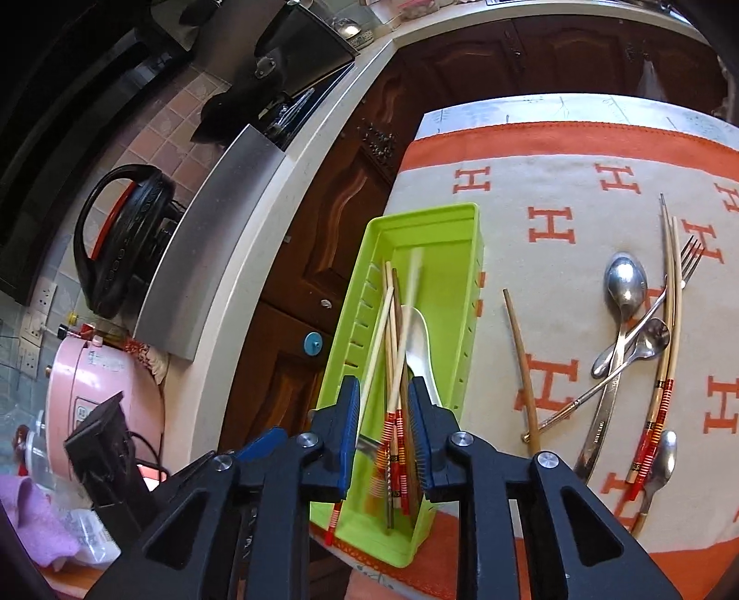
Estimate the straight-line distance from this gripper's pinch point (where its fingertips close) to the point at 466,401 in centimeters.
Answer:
11.4

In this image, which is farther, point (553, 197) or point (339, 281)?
point (339, 281)

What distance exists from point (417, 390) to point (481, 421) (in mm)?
124

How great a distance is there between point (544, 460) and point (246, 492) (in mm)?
87

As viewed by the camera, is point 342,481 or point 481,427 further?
point 481,427

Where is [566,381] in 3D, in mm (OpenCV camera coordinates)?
(139, 49, 177)

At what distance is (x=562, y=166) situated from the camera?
235 mm

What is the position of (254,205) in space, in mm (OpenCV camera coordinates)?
(-189, -165, 364)

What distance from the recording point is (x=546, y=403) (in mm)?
181

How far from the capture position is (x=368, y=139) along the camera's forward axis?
503mm

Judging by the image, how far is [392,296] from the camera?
0.892 feet

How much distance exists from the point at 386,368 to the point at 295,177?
0.966 feet

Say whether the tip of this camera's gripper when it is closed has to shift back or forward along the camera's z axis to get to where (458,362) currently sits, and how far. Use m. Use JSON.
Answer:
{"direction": "forward", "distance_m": 0.058}

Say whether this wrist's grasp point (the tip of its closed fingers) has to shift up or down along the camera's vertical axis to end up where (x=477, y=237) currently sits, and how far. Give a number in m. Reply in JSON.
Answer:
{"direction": "up", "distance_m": 0.102}

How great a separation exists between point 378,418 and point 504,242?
0.204m

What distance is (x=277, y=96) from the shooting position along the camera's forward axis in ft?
1.641

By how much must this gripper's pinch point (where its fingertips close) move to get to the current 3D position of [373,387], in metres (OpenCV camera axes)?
(-0.010, 0.030, 0.135)

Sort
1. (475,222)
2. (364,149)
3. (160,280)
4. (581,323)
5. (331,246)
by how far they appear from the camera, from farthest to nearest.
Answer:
(364,149)
(331,246)
(160,280)
(475,222)
(581,323)

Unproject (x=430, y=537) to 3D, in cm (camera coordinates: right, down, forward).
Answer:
(4.0, 18.3, 18.1)

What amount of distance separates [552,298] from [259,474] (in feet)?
0.762

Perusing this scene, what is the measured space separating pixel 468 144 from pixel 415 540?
1.432ft

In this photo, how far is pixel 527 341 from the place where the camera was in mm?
206

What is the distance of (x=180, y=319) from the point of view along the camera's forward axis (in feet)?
0.947

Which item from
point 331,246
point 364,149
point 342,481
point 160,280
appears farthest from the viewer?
point 364,149

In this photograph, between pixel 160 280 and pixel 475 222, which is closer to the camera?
pixel 475 222

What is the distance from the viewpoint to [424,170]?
34.5 cm

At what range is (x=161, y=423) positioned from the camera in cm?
31.4
